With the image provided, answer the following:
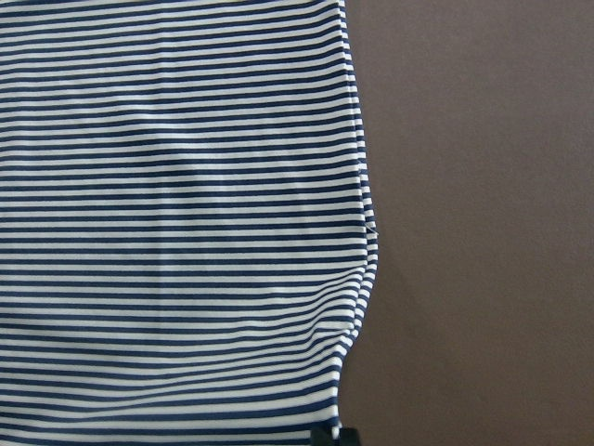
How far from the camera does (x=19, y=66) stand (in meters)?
0.275

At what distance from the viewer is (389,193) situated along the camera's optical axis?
231 millimetres

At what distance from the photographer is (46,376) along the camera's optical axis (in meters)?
0.236

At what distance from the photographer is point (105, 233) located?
9.82 inches

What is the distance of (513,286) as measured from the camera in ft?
0.715

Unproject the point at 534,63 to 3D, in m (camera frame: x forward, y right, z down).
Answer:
(0.229, 0.126, -0.085)

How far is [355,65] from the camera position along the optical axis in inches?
9.54

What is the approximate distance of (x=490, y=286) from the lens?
0.219m

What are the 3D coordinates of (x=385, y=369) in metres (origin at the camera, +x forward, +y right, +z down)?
(0.221, 0.045, 0.076)

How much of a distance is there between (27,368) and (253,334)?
0.430 ft

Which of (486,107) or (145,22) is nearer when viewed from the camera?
(486,107)

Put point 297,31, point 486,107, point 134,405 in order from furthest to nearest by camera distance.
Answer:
point 297,31
point 486,107
point 134,405

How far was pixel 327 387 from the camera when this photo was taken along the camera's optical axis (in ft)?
0.583

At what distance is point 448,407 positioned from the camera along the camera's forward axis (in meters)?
0.215

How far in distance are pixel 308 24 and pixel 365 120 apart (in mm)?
70

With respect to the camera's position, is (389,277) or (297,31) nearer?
(389,277)

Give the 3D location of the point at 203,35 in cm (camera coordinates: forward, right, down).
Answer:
(26.6, -5.8, -11.5)

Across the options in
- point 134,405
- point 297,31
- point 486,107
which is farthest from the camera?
point 297,31

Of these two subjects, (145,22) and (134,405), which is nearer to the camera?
(134,405)

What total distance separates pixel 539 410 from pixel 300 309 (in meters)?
0.127

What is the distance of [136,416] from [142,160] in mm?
138

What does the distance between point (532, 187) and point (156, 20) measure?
241mm

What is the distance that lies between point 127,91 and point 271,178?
107mm
